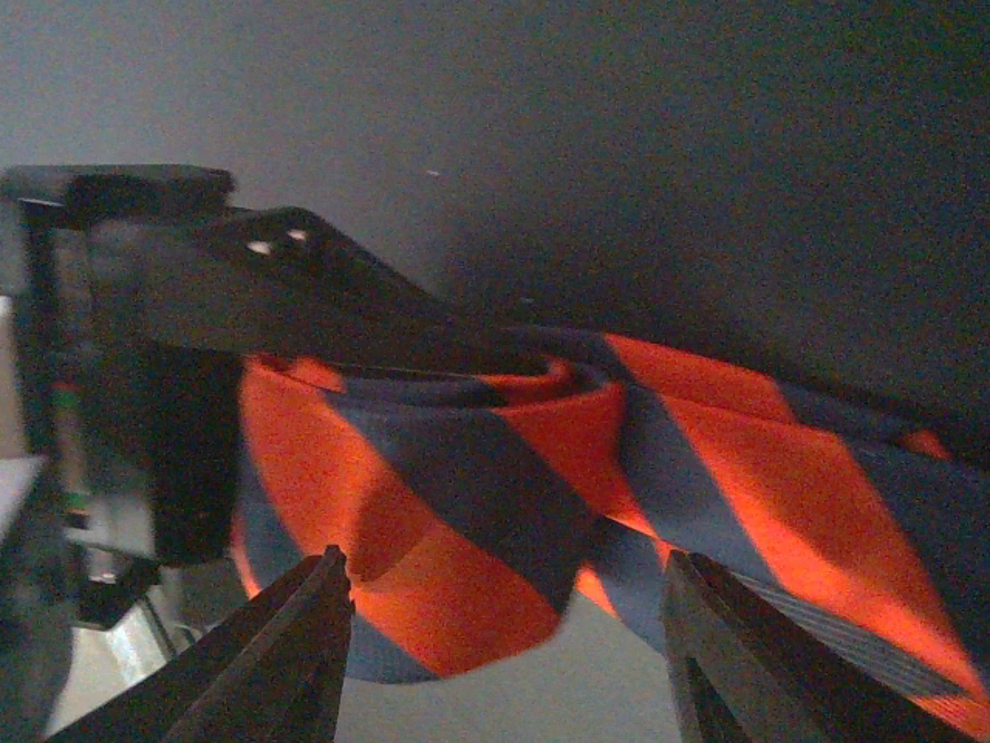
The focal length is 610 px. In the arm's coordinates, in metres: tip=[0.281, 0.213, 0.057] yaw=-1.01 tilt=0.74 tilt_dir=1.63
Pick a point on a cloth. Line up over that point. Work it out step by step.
Cloth: pixel (480, 499)
Spot straight below the gripper: (581, 540)
Gap right in the image ~ -0.007 m
Gap up in the image ~ 0.011 m
Image right, in the arm's axes = (cos(yaw), sin(yaw)) = (cos(-1.01), sin(-1.01)) = (0.532, -0.847)
Image up, in the arm's axes = (-sin(yaw), cos(yaw)) = (0.847, 0.532)
Move = gap right * image right + gap up * image up = -0.007 * (0.532, -0.847) + 0.011 * (0.847, 0.532) = (0.006, 0.012) m
Target = tip + move = (0.281, 0.213) + (0.006, 0.012) = (0.287, 0.225) m
Length of the move = sqrt(0.006**2 + 0.012**2) = 0.013 m
Lined up to begin with (within 0.02 m)? 0.013 < 0.02, so yes
